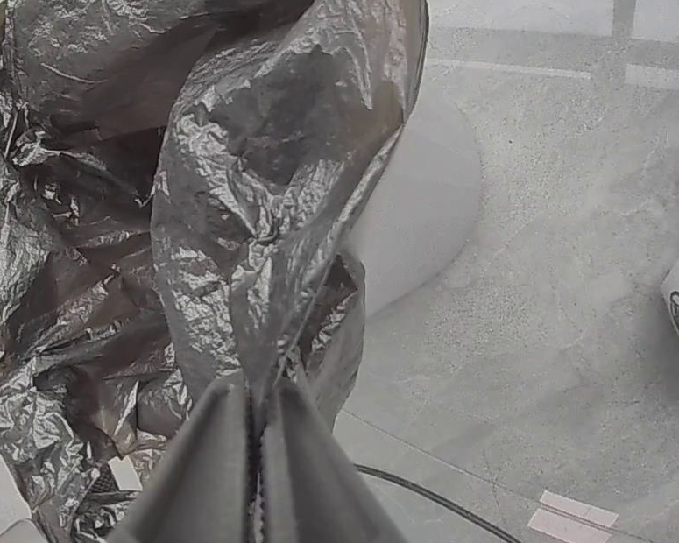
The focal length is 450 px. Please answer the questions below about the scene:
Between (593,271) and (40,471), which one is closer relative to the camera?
(40,471)

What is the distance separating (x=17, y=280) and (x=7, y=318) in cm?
1.6

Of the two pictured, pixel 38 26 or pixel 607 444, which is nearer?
pixel 38 26

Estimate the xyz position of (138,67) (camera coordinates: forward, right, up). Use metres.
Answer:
(0.128, -0.065, 0.065)

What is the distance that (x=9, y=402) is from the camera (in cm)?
15.5

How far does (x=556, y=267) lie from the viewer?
1.040 ft

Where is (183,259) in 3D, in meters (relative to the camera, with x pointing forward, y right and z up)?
(0.106, -0.037, 0.002)

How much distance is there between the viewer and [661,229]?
280mm

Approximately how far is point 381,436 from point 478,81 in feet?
0.968

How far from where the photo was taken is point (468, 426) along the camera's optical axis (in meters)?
0.359

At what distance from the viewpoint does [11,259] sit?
164 millimetres

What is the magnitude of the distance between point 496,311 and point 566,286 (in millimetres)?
53

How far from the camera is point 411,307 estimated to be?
374 millimetres

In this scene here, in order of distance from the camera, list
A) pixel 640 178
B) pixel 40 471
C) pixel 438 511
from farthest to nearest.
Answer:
pixel 438 511 > pixel 640 178 > pixel 40 471

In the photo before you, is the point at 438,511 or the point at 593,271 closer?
the point at 593,271

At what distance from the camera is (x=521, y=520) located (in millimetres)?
344

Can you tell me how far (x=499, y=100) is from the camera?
319 mm

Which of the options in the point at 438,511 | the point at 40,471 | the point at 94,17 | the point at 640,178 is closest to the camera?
the point at 94,17

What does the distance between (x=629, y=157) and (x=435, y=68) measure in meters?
0.158

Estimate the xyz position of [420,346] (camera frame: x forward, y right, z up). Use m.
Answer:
(0.372, 0.064, -0.060)

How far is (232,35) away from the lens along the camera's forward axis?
11.3 centimetres

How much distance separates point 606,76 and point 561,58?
0.035 m

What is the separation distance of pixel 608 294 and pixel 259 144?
29.1cm
